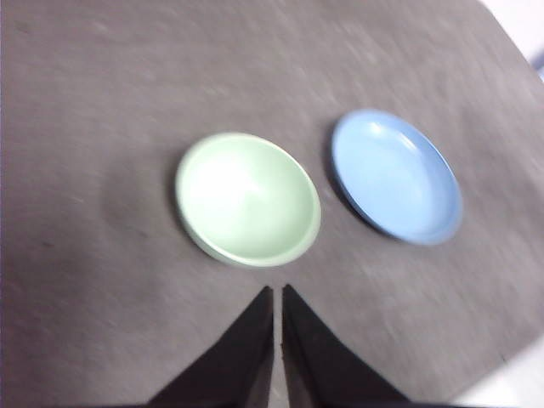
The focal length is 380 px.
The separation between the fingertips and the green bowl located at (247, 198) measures 28.1 centimeters.
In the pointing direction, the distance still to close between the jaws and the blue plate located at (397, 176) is 40.8 centimeters.
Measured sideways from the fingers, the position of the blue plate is 16.3 centimeters right.
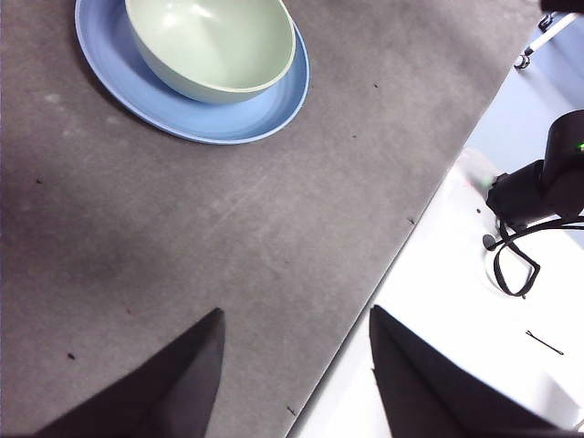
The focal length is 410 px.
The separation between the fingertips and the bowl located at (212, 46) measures 33.8 centimeters.
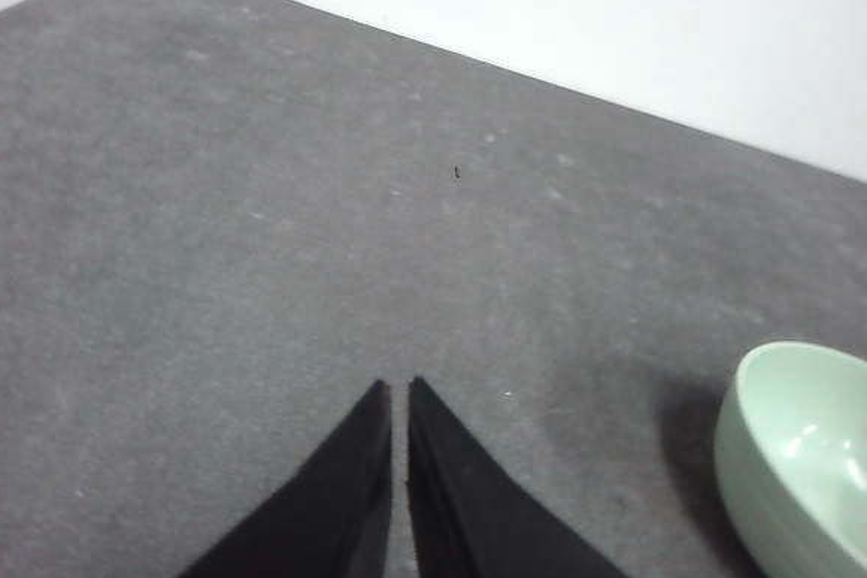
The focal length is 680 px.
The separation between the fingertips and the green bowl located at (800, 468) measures 26.6 centimeters.
